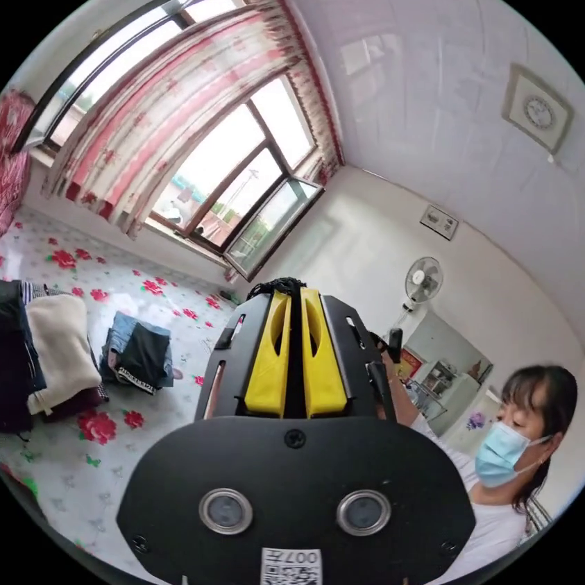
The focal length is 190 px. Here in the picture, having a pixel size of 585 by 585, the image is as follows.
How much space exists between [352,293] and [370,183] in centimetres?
160.7

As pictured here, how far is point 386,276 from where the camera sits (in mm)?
2063

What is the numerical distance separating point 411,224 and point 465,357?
1.724m

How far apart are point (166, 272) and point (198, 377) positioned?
1.241 m

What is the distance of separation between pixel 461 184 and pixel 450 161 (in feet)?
0.965

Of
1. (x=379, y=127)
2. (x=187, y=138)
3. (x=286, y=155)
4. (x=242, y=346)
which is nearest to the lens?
(x=242, y=346)

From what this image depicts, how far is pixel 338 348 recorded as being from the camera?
0.081m

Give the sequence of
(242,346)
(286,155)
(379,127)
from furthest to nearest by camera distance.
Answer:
(286,155) → (379,127) → (242,346)

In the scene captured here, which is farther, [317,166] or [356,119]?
[317,166]

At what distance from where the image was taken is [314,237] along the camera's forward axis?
250.4 centimetres

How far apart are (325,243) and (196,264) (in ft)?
5.208

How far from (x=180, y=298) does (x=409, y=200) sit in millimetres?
2863

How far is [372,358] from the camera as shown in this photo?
0.253 feet

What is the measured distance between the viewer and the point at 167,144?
1.094m

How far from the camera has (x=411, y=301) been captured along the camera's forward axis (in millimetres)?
1881

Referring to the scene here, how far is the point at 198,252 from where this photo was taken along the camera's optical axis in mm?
1989

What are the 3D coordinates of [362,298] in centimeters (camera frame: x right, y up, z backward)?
(78.9, -7.0, -211.6)

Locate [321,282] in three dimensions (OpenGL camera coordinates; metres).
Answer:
(0.352, 0.128, -2.347)

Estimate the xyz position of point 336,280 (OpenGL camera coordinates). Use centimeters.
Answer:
(52.6, 14.2, -227.8)

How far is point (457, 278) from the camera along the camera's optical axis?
174.2 centimetres

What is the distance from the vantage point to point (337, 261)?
2326 millimetres

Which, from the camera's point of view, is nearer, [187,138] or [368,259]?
[187,138]
